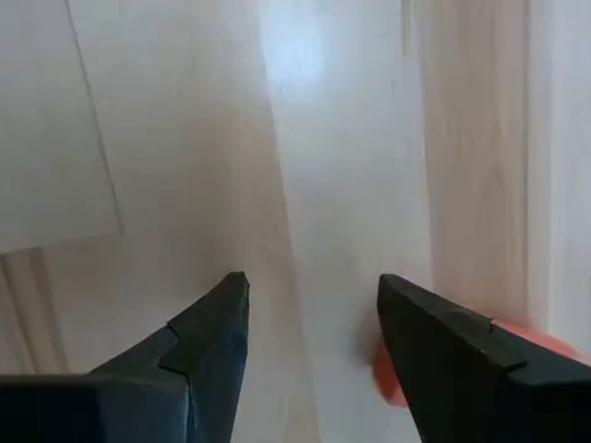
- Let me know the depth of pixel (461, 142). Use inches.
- approx. 4.8 in
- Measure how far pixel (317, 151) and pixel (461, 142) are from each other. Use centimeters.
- approx. 4.4 cm
